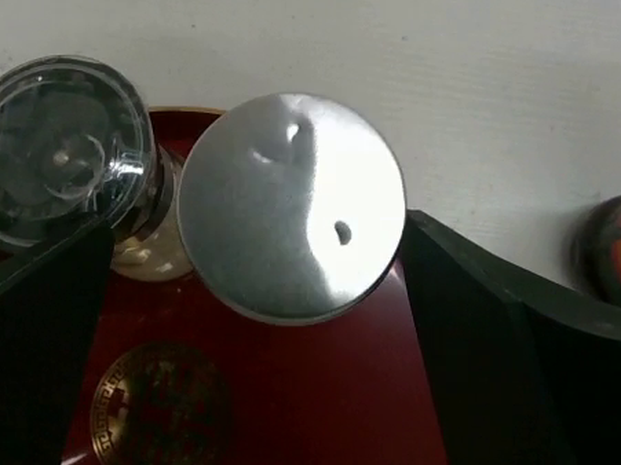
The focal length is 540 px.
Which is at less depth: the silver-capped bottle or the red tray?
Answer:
silver-capped bottle
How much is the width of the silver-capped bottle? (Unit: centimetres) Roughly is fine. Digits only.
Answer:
6
